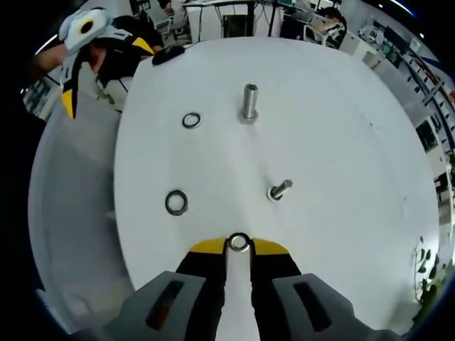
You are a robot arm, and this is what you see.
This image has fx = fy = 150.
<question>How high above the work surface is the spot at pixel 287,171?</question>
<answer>It's 0.000m up.</answer>
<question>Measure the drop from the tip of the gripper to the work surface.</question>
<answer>I'd estimate 0.055m.</answer>
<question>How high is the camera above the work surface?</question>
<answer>It's 0.193m up.</answer>
